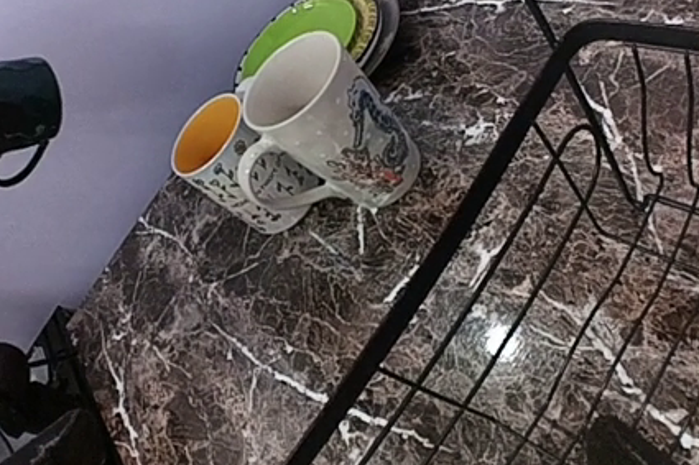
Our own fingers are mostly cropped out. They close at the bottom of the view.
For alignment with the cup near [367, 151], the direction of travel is right.
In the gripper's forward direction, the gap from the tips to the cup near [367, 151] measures 33 cm.
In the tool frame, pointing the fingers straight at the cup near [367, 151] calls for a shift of 2 cm right and 9 cm down.
